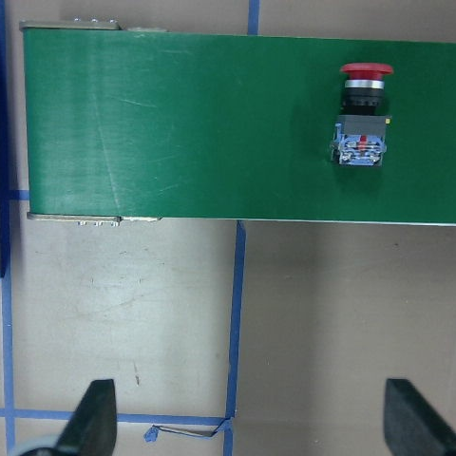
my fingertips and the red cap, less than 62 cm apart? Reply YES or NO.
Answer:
YES
